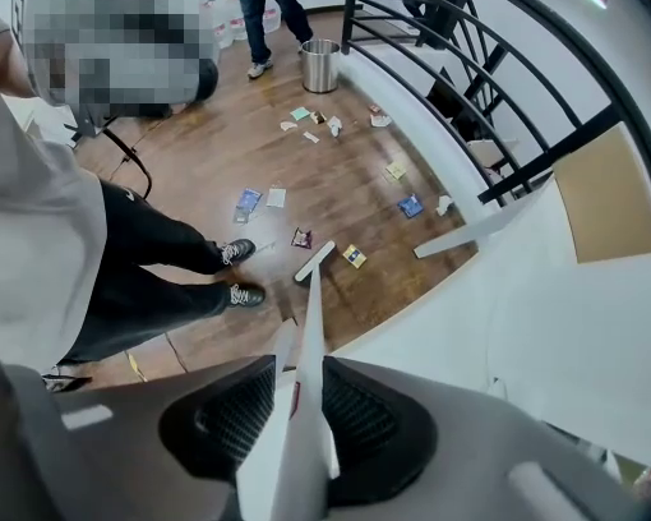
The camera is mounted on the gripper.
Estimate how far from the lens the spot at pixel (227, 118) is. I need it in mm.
approximately 1009 mm
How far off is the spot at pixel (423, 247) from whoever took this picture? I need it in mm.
approximately 877 mm
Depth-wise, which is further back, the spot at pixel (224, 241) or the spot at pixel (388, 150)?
the spot at pixel (388, 150)
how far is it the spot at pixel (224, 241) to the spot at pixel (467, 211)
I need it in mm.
approximately 1352 mm
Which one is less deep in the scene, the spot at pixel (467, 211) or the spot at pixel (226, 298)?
the spot at pixel (226, 298)
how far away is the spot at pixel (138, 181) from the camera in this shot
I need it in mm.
approximately 913 mm
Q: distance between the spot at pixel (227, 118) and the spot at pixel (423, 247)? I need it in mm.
approximately 1416 mm
